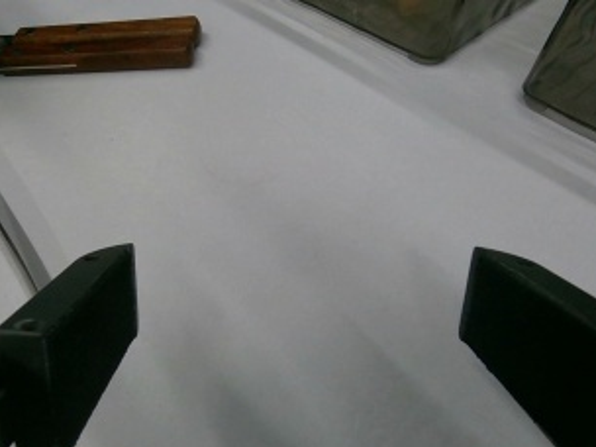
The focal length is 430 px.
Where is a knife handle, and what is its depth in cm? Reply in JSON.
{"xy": [140, 44], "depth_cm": 20.6}
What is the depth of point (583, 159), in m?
0.161
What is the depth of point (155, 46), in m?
0.204
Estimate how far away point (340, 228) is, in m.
0.148
